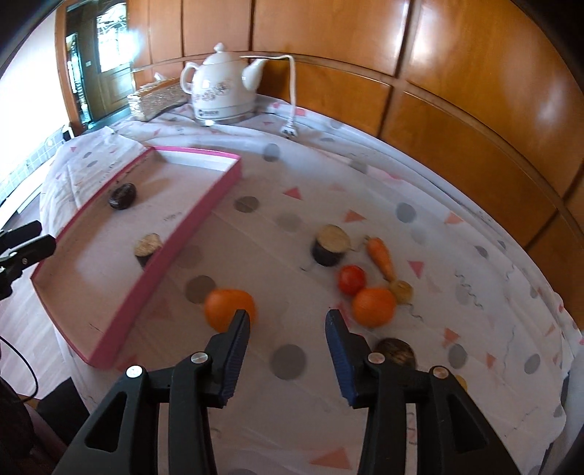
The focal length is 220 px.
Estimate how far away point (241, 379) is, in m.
0.158
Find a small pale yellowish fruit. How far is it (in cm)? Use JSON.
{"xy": [402, 291], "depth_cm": 20.1}
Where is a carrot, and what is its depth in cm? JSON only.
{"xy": [380, 257], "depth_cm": 23.2}
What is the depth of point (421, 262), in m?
0.249
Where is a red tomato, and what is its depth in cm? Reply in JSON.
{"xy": [351, 280], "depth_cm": 20.4}
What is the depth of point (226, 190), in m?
0.276
